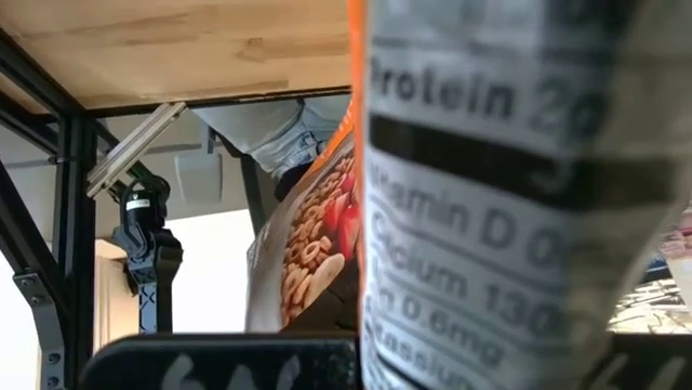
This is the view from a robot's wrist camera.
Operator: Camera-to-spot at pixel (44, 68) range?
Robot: 34cm.
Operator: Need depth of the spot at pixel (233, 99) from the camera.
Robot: 44cm.
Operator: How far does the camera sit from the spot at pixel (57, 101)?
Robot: 37cm.
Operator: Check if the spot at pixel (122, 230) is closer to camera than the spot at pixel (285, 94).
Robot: No.
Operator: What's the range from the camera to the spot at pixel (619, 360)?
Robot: 4cm.
